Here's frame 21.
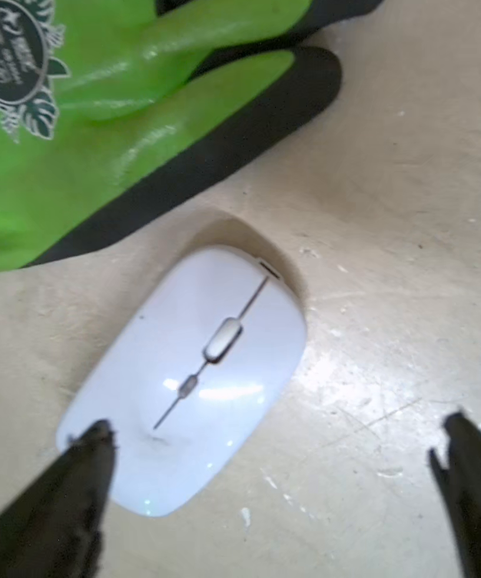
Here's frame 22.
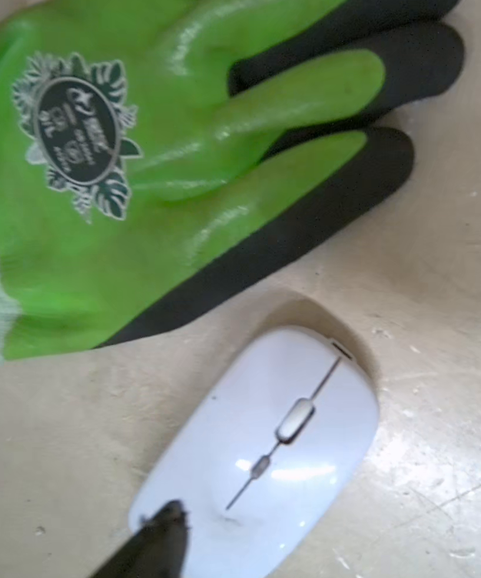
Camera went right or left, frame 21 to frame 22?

Left

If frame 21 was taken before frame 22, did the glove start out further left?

Yes

